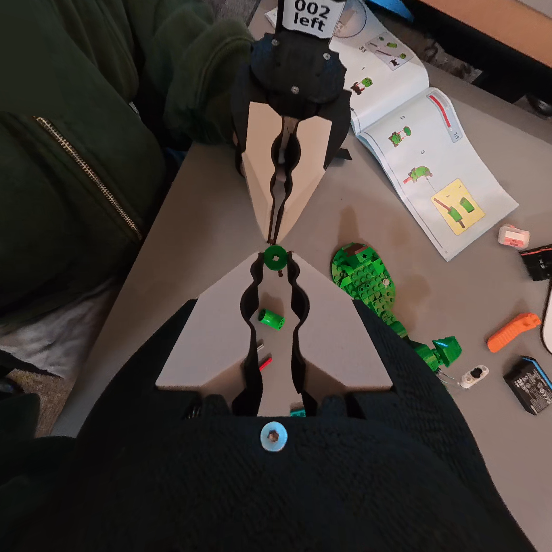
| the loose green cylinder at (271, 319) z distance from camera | 251 mm |
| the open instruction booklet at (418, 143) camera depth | 291 mm |
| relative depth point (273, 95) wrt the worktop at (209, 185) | -100 mm |
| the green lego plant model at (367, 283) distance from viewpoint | 266 mm |
